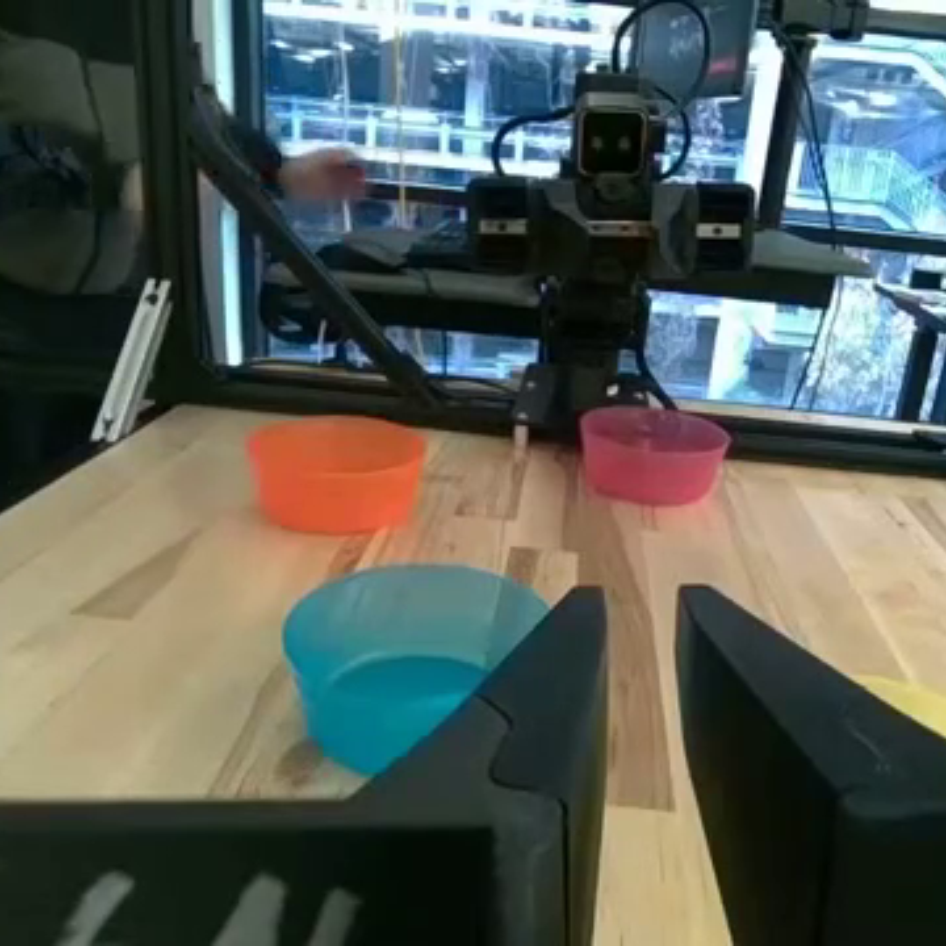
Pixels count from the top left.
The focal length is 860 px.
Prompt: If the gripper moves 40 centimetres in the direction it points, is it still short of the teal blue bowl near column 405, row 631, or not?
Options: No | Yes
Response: No

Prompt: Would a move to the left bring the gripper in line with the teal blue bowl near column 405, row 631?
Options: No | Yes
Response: Yes

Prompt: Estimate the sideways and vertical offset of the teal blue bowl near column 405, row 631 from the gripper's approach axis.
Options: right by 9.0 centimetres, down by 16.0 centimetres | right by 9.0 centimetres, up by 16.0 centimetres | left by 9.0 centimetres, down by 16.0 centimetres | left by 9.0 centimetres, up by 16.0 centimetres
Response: left by 9.0 centimetres, down by 16.0 centimetres

